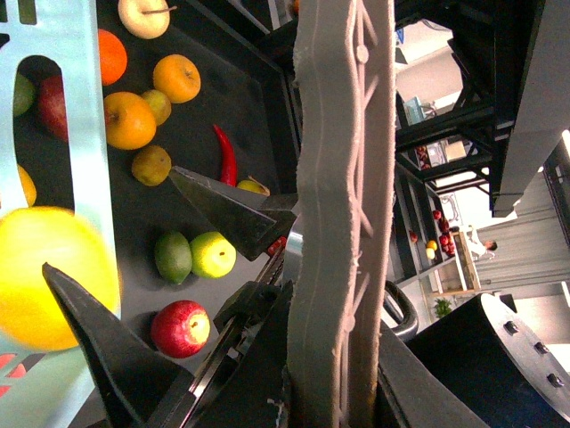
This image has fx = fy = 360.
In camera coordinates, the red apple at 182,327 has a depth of 0.487 m.
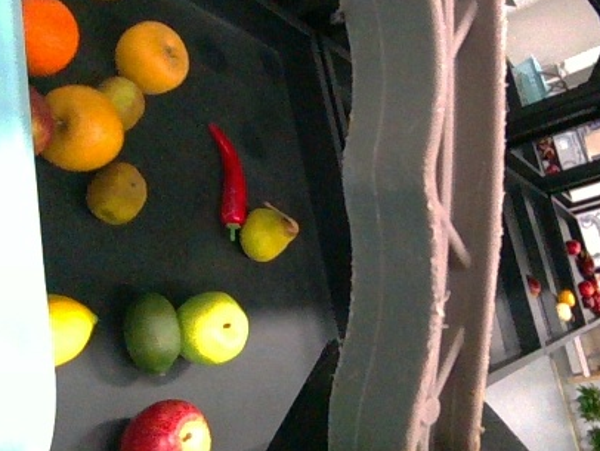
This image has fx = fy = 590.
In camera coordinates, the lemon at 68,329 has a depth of 0.479 m.
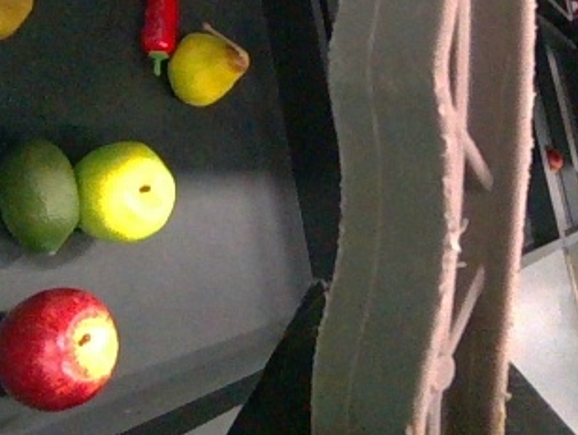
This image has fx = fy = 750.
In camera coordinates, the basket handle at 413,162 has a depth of 0.063 m.
